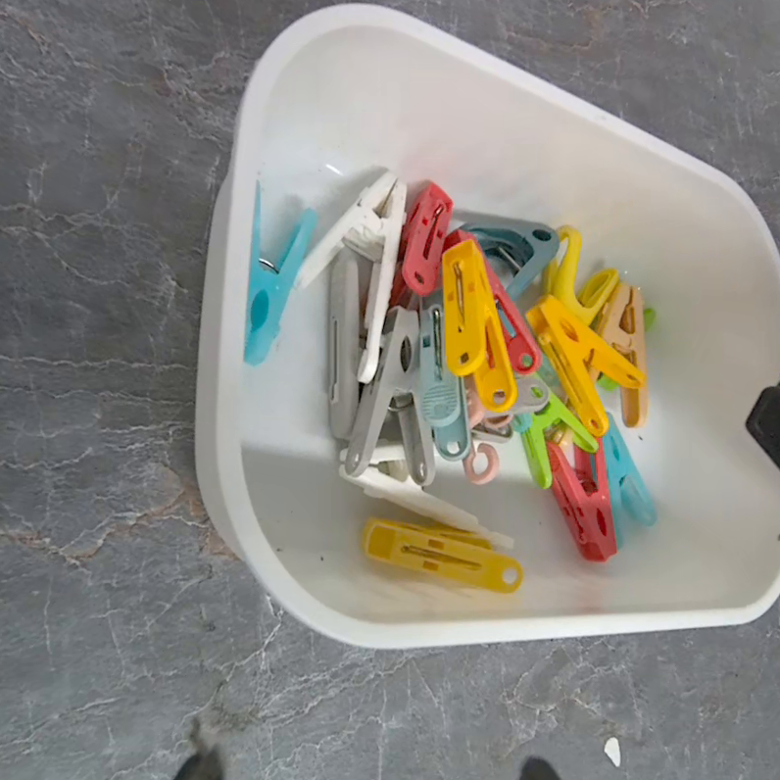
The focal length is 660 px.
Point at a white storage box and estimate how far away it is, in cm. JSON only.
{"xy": [369, 93], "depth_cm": 20.9}
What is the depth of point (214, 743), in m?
0.20
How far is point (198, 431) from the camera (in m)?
0.20
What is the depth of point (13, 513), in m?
0.18
